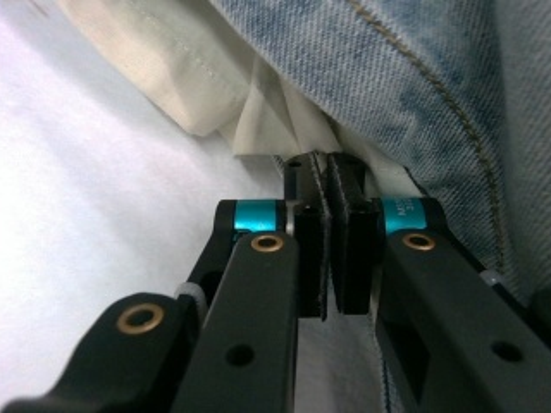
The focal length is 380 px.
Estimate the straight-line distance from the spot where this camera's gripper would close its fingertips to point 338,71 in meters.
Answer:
0.044

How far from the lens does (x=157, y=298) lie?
65 mm

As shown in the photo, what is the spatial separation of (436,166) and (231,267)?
63mm

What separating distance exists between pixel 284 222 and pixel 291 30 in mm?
48

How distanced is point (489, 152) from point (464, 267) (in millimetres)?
40

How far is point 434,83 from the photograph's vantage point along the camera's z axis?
9.8 cm

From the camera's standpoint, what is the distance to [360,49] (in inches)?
3.71

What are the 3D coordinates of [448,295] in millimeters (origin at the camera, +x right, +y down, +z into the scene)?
(28, 14, 59)

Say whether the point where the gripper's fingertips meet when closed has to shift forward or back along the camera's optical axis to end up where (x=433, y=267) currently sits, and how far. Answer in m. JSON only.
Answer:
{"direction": "back", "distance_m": 0.046}

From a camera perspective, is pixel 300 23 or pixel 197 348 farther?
pixel 300 23

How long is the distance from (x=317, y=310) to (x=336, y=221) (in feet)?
0.076

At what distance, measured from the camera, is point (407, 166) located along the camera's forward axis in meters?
0.102

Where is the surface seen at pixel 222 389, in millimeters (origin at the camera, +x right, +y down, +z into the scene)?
(-6, 22, 45)

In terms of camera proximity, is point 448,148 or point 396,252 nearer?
point 396,252

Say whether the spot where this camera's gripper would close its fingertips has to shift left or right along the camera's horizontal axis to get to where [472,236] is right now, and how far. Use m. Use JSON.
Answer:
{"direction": "right", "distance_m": 0.040}

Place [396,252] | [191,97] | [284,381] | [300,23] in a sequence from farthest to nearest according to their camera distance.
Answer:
1. [191,97]
2. [300,23]
3. [396,252]
4. [284,381]

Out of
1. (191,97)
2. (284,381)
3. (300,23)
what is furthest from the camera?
(191,97)

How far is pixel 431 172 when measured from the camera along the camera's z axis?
0.325ft

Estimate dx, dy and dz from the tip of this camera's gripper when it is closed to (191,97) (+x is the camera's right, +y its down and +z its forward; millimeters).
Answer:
(-50, -54, 52)

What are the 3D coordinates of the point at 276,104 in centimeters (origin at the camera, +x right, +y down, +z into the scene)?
(0.0, -3.8, 14.0)

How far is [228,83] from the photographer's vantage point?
0.534 ft

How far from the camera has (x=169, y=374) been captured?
2.17 inches

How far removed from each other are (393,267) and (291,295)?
22 millimetres

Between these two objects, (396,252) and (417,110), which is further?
(417,110)

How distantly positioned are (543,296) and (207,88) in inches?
5.64

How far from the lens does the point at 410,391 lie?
0.221ft

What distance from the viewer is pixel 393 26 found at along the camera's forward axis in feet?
0.310
